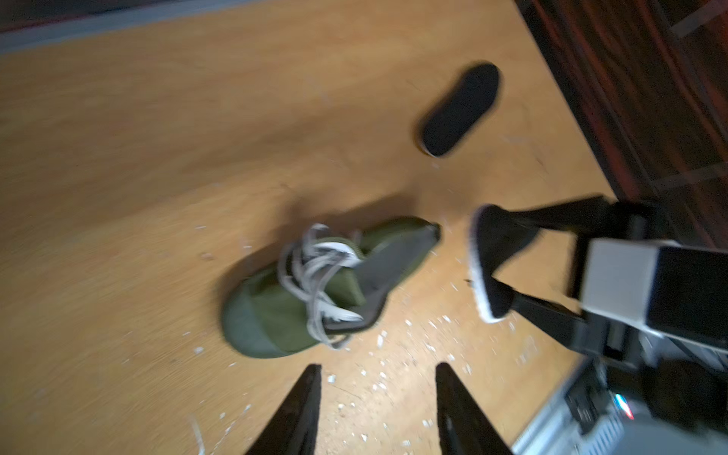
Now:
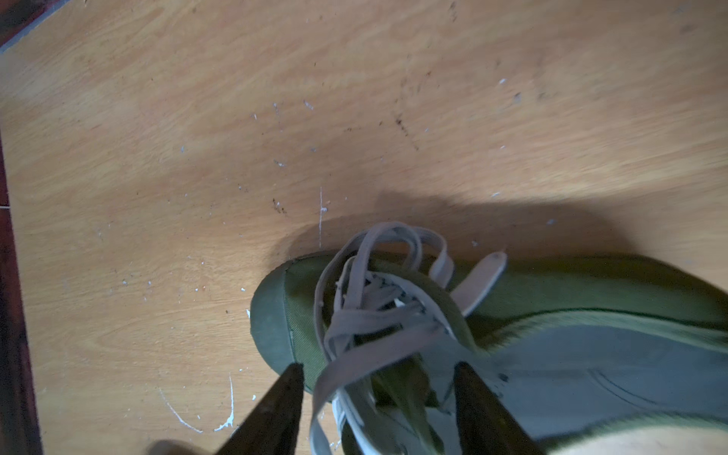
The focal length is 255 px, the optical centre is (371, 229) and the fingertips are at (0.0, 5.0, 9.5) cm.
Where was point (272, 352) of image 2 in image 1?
[247, 343]
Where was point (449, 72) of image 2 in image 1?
[303, 158]
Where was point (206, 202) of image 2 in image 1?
[120, 278]
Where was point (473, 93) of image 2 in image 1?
[317, 167]
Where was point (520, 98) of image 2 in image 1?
[338, 166]
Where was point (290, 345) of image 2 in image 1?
[262, 330]
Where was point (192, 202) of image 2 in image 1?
[99, 284]
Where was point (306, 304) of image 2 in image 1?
[271, 293]
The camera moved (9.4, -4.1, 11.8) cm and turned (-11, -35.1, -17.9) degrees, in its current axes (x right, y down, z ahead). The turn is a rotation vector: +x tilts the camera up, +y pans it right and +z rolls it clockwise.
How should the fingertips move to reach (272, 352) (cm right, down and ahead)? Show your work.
Same point in image 1: (247, 343)
Lens distortion: small
Without the rotation = (247, 343) rotated by (11, 35.1, 17.9) degrees = (395, 265)
Disparity in x = 395 - 272 = 123 px
Pixels from centre = 395 - 371 = 24 px
Depth = (focal length × move right - pixels from centre × move ahead) / disparity = (255 × 9.4 - 24 × 11.8) / 123 = (2397 - 283.2) / 123 = 2113.8 / 123 = 17.2 cm
Right of the camera ≈ -6.7 cm
Down from the camera ≈ 7.8 cm
Offset = (right, down, depth) - fingertips = (-6.7, 7.8, 17.2) - (0.0, 5.0, 9.5) = (-6.7, 2.8, 7.7) cm
Would closing now pinch that exact spot? no
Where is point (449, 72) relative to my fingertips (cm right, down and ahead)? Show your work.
Same point in image 1: (303, 158)
Lens distortion: small
Without the rotation = (303, 158) rotated by (11, 35.1, 17.9) degrees = (502, 101)
Disparity in x = 502 - 449 = 53 px
Pixels from centre = 502 - 371 = 131 px
Depth = (focal length × move right - pixels from centre × move ahead) / disparity = (255 × 9.4 - 131 × 11.8) / 53 = (2397 - 1545.8) / 53 = 851.2 / 53 = 16.1 cm
Right of the camera ≈ 4.9 cm
Down from the camera ≈ -9.4 cm
Offset = (right, down, depth) - fingertips = (4.9, -9.4, 16.1) - (0.0, 5.0, 9.5) = (4.9, -14.4, 6.6) cm
Would closing now pinch that exact spot? no
